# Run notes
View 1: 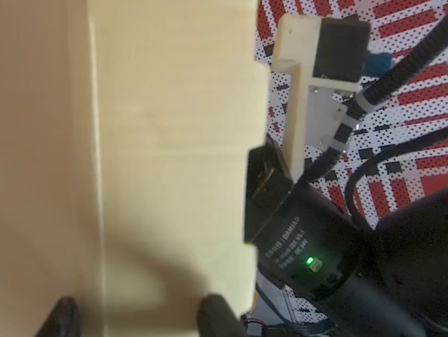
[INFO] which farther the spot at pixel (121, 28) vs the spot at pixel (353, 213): the spot at pixel (353, 213)
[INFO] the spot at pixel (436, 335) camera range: 0.235 m
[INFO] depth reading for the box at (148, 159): 0.083 m
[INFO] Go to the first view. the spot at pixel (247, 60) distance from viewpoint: 0.084 m
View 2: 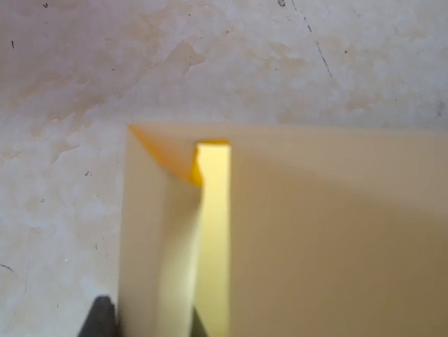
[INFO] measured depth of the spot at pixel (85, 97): 0.295 m
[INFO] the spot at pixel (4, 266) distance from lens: 0.251 m
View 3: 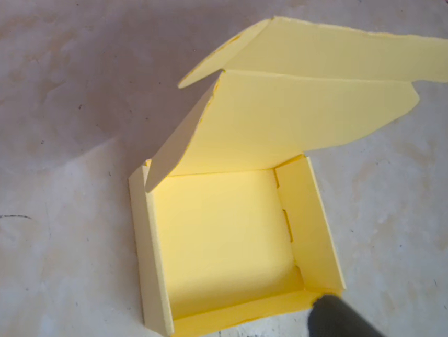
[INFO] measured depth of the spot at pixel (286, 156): 0.318 m
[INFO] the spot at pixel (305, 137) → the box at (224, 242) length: 0.104 m
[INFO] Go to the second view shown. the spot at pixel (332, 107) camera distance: 0.420 m
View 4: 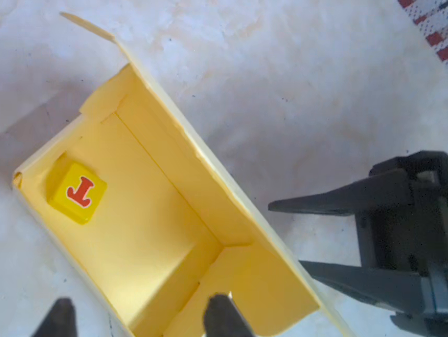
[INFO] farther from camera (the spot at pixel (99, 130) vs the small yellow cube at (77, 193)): the spot at pixel (99, 130)
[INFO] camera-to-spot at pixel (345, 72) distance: 0.489 m
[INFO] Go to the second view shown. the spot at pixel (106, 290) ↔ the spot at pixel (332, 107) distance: 0.293 m
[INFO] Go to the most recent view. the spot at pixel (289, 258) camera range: 0.193 m
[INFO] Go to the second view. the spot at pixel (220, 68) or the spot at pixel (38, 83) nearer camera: the spot at pixel (38, 83)
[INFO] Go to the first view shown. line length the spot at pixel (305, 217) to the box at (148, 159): 0.152 m
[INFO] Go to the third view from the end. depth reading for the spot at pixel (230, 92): 0.365 m
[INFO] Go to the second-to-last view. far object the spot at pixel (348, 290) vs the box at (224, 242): the spot at pixel (348, 290)
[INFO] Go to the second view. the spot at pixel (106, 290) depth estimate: 0.285 m
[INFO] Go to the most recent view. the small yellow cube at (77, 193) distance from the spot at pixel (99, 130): 0.059 m
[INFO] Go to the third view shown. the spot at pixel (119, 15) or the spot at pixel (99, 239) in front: the spot at pixel (99, 239)
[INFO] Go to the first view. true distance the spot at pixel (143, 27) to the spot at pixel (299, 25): 0.147 m
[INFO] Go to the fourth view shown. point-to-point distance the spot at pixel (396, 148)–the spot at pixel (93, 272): 0.402 m
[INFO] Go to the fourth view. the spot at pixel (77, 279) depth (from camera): 0.239 m
